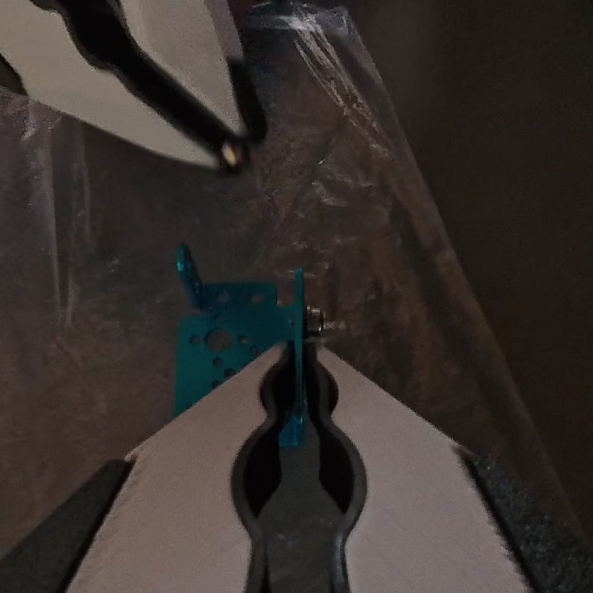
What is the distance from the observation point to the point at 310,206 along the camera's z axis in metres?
0.221

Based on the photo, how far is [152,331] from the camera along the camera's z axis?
0.617 feet

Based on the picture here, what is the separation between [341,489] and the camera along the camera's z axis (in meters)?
0.100

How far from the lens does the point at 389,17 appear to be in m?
0.280

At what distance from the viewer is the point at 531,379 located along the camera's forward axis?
191 mm
